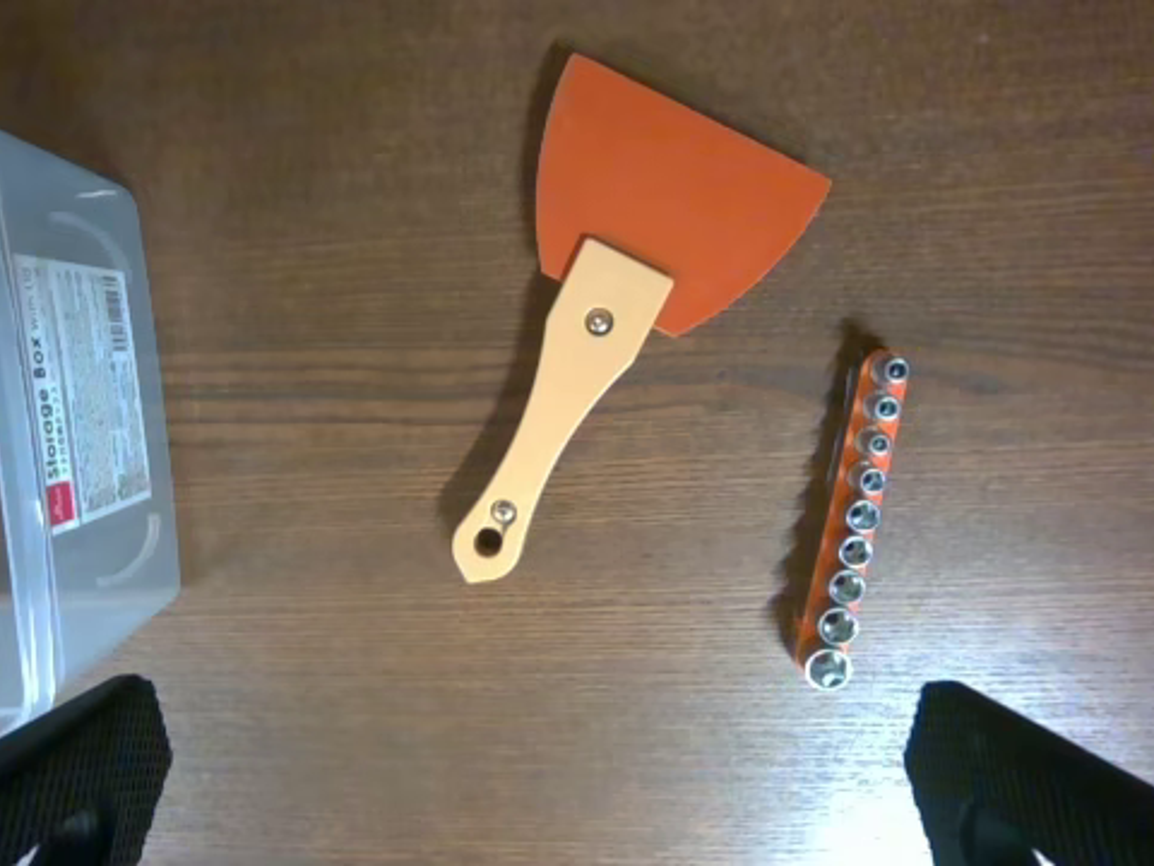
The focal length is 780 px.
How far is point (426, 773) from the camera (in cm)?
31.4
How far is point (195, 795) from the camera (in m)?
0.324
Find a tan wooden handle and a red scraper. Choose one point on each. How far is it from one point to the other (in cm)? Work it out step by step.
Tan wooden handle: at (614, 292), depth ≈ 27.0 cm
Red scraper: at (676, 205), depth ≈ 26.8 cm
Gap across the image ≈ 3.6 cm
Depth gap = 27.0 - 26.8 = 0.2 cm
Straight-line distance = √(gap across the image² + depth gap²) = √(3.6² + 0.2²) = 3.6 cm
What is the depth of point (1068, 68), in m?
0.266
